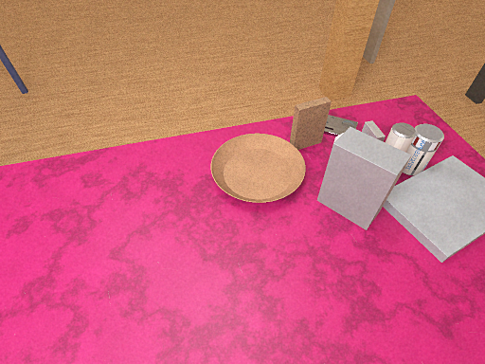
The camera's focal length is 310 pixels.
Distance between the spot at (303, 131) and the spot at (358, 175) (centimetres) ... 24.5
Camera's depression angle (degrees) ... 50
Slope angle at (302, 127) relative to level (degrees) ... 90
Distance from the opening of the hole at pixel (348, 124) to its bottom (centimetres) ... 0.5
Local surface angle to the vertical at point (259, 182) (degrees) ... 90
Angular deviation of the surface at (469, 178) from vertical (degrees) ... 90
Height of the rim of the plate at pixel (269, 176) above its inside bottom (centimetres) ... 2.9
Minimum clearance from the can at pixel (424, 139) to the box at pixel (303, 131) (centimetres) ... 20.3
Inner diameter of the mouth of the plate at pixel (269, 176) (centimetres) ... 23.4
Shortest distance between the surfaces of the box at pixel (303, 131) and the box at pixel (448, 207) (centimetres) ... 22.8
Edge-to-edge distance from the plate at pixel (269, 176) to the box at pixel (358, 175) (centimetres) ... 4.8
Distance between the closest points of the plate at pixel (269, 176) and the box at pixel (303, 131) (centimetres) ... 1.0
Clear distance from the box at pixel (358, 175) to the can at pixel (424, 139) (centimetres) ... 15.1
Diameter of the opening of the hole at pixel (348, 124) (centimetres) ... 3.6
